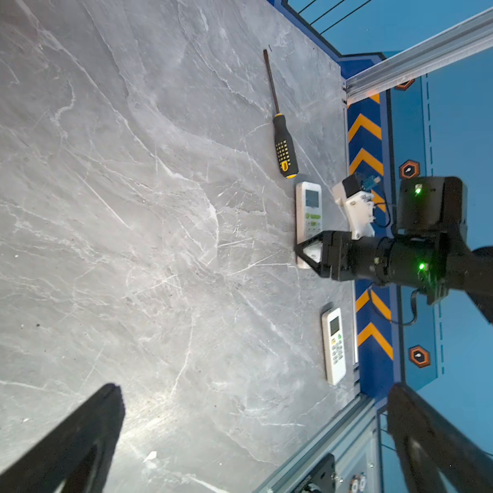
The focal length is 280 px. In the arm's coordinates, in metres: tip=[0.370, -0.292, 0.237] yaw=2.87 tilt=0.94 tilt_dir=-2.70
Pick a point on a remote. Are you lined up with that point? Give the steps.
Remote: pixel (311, 208)
Where the gripper would land if lowered vertically: (74, 320)
Error right in the image: about 0.353 m
Error up in the image: about 0.143 m
Image right, in the arm's axes = (cos(yaw), sin(yaw)) = (cos(2.87), sin(2.87)) = (-0.963, 0.268)
Image up, in the arm's axes = (-sin(yaw), cos(yaw)) = (-0.268, -0.963)
Move = error right * image right + error up * image up = 0.353 * (-0.963, 0.268) + 0.143 * (-0.268, -0.963) = (-0.378, -0.043) m
Target = tip + move = (0.370, -0.292) + (-0.378, -0.043) = (-0.008, -0.335) m
Length of the move = sqrt((-0.378)^2 + (-0.043)^2) = 0.380 m
Lined up (within 0.02 m)? 0.380 >= 0.02, so no
